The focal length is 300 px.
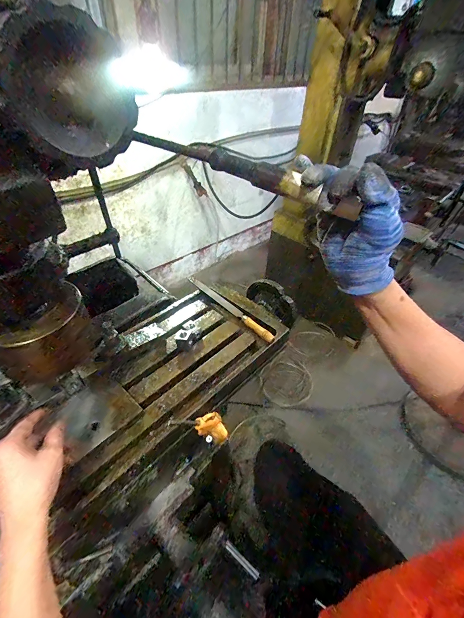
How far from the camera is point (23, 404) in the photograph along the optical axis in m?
0.424

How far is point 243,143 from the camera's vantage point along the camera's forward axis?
81.19 inches

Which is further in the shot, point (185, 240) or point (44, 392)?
point (185, 240)

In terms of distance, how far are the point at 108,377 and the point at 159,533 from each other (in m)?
0.280

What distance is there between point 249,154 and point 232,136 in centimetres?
19.5

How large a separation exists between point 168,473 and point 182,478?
0.094 ft

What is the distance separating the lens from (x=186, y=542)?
51.6 cm

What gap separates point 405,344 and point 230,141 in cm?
209.6

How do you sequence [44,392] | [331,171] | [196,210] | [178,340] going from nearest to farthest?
[331,171], [44,392], [178,340], [196,210]

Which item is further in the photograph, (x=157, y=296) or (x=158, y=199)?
(x=158, y=199)

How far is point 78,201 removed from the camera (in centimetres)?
141.6

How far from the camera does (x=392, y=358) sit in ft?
1.171

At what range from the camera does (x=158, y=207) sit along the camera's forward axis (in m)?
1.758

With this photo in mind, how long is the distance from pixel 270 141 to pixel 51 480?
2.241m

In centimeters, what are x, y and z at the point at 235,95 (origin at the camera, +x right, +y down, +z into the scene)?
(2.2, -126.6, 175.5)

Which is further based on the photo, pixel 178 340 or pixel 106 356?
pixel 178 340

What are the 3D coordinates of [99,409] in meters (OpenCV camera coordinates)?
(-0.207, 0.157, 0.463)

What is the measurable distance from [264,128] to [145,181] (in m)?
0.912

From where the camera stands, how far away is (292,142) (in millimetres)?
2085

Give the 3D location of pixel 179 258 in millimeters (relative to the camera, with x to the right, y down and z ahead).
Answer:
(-369, -354, 2082)

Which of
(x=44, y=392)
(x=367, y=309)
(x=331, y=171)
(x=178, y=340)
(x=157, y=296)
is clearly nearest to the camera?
(x=331, y=171)

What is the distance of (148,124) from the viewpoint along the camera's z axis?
78.39 inches

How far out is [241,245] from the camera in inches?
104.42
